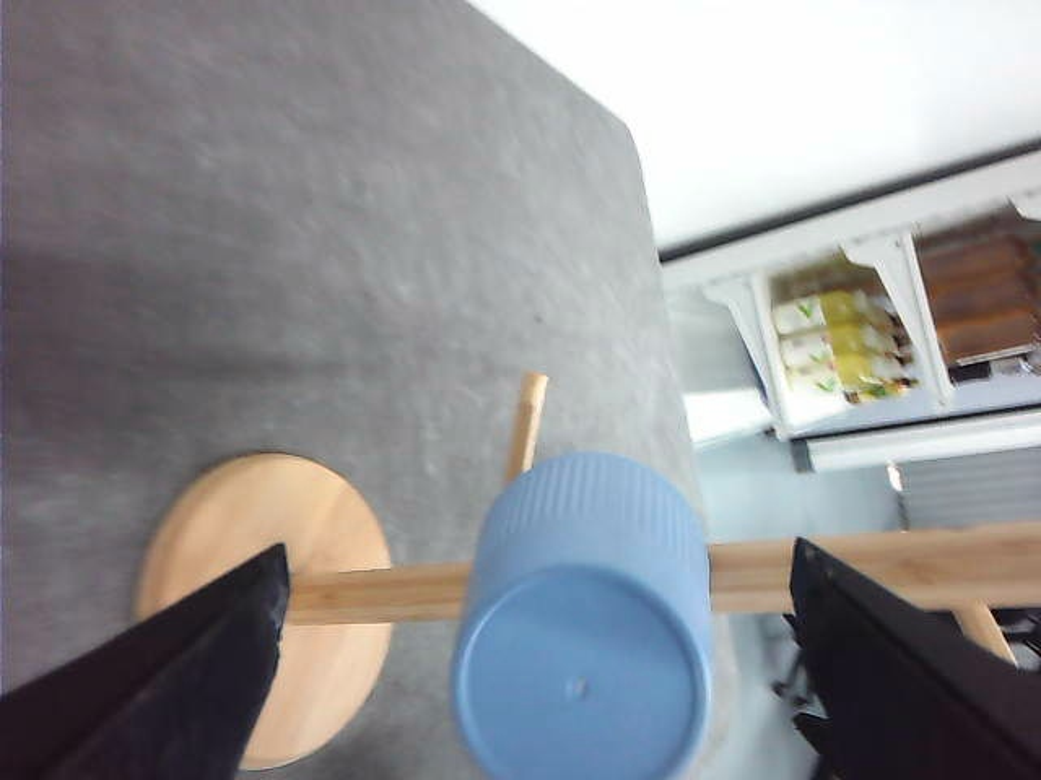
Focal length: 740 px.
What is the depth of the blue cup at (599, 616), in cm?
17.3
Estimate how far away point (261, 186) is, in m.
0.430
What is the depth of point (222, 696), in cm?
10.0
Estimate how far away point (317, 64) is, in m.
0.491
